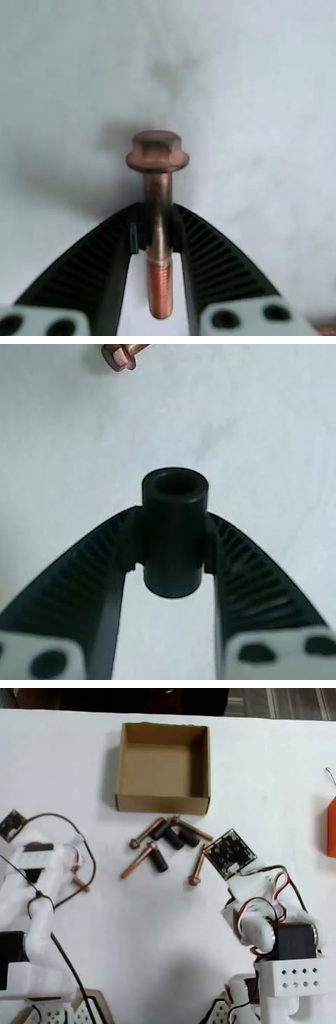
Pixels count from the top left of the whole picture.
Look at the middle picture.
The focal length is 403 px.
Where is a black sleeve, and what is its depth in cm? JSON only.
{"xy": [176, 504], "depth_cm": 12.0}
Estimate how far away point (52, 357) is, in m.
0.201
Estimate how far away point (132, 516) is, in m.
0.131
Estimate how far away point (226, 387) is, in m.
0.224
